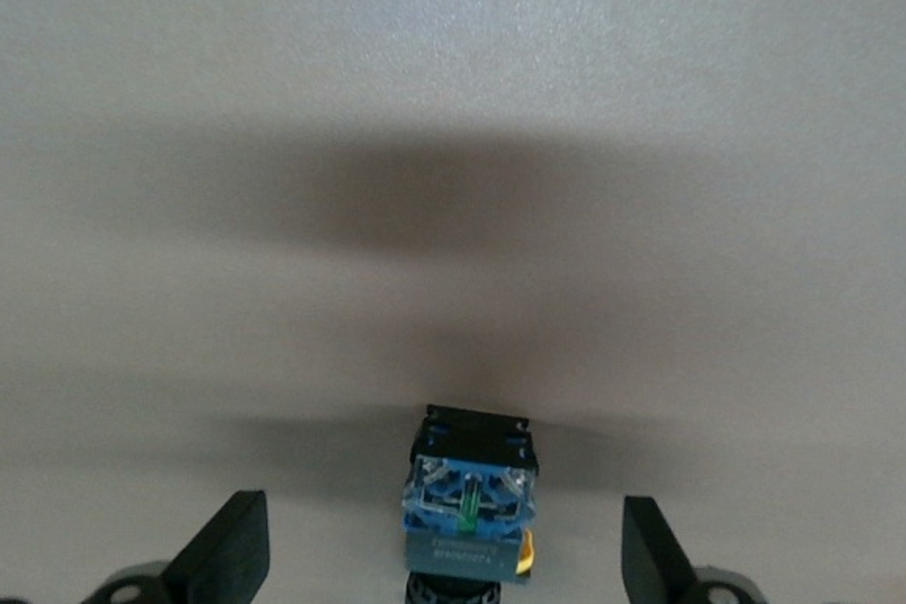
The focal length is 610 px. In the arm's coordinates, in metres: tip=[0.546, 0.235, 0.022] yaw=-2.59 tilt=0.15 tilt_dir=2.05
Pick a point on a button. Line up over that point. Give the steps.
Button: pixel (463, 540)
Where the gripper would land: (451, 507)
Error right in the image ≈ 0.004 m
Error up in the image ≈ -0.011 m
Image right, in the arm's axes = (cos(yaw), sin(yaw)) = (cos(-2.59), sin(-2.59)) = (-0.852, -0.524)
Image up, in the arm's axes = (-sin(yaw), cos(yaw)) = (0.524, -0.852)
Move = error right × image right + error up × image up = 0.004 × (-0.852, -0.524) + (-0.011) × (0.524, -0.852) = (-0.009, 0.007) m
Target = tip + move = (0.546, 0.235) + (-0.009, 0.007) = (0.537, 0.242) m
Length of the move = √((-0.009)² + 0.007²) = 0.011 m
Lined up before moving (within 0.02 m)? 0.011 < 0.02, so yes
